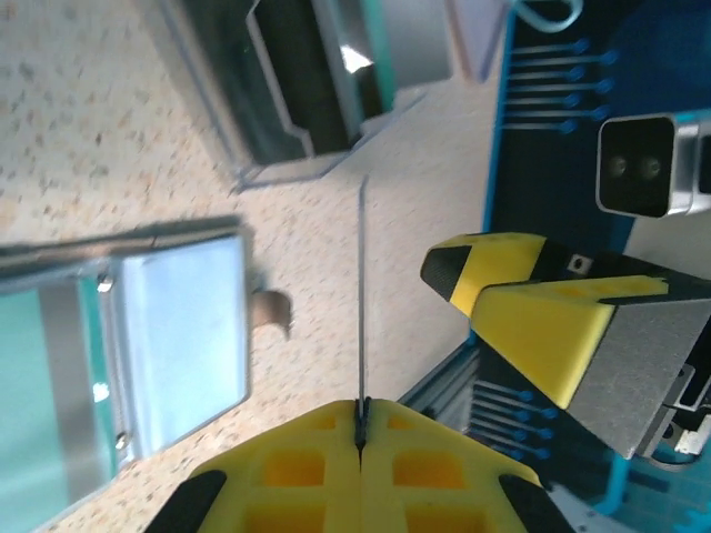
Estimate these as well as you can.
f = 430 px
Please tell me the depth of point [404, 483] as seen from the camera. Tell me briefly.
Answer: Point [404, 483] sits about 6.8 centimeters away.
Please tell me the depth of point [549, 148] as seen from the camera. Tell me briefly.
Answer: Point [549, 148] sits about 64.8 centimeters away.
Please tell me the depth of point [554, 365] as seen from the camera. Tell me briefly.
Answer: Point [554, 365] sits about 13.1 centimeters away.
